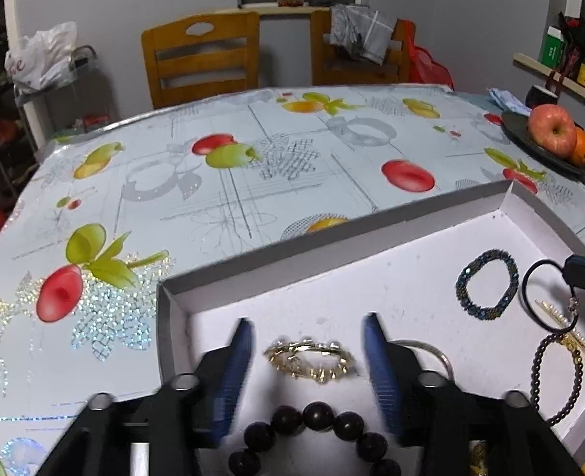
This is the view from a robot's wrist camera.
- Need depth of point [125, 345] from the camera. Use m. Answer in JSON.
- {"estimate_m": 0.155}
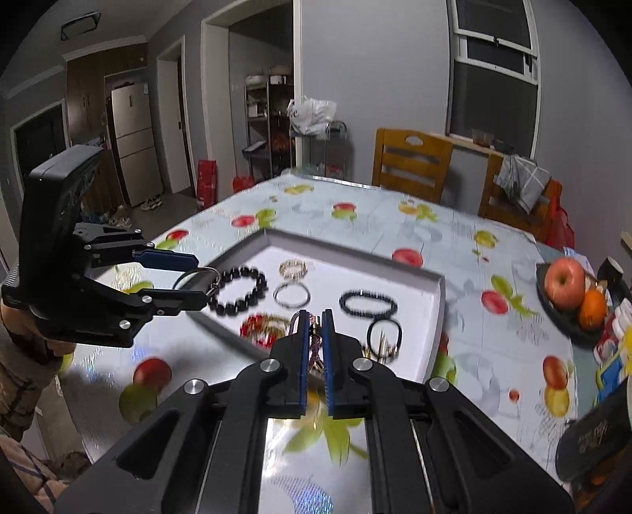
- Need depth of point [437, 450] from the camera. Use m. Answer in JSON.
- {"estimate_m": 0.043}
